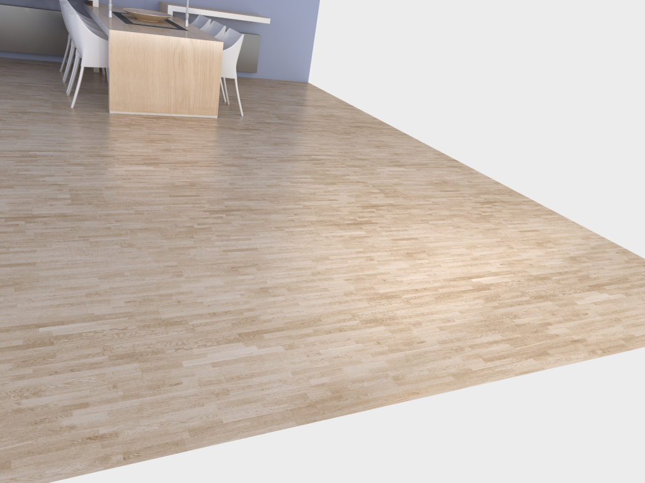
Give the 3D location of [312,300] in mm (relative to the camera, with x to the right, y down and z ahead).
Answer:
(-46, 279, 2649)

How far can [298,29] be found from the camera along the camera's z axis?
7.87 meters

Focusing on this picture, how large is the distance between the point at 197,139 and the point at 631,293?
3.43m

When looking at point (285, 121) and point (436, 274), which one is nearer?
point (436, 274)

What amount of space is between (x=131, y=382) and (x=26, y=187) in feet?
6.25

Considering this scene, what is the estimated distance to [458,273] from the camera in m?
3.16

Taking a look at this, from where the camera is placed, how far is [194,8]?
6736mm

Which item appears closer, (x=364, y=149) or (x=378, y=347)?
(x=378, y=347)

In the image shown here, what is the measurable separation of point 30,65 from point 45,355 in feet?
17.9

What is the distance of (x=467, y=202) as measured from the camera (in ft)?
14.2

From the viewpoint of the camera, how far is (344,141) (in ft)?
18.0

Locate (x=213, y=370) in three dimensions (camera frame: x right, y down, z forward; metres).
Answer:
(-0.40, 0.48, 2.08)

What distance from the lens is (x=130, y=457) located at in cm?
166

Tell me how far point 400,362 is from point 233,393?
718 millimetres

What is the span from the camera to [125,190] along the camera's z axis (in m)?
3.50

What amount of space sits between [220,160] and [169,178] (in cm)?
61

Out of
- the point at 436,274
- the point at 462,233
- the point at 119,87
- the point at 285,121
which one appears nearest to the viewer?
the point at 436,274

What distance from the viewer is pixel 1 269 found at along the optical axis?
247 centimetres

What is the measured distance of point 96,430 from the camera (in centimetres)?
174

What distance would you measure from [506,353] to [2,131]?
12.6 feet

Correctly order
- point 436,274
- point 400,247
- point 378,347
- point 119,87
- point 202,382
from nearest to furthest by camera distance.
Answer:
point 202,382, point 378,347, point 436,274, point 400,247, point 119,87

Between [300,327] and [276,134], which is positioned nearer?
[300,327]

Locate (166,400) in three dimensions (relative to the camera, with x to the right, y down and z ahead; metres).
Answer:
(-0.53, 0.54, 1.90)
